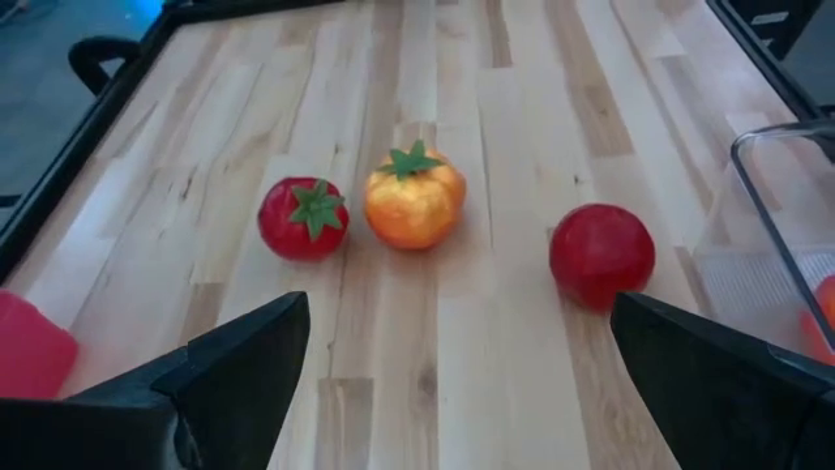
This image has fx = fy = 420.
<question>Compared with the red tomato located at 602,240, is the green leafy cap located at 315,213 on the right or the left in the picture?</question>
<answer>Left</answer>
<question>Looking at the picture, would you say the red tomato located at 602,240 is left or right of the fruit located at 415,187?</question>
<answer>Right</answer>
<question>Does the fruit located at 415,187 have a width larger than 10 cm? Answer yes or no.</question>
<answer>No</answer>
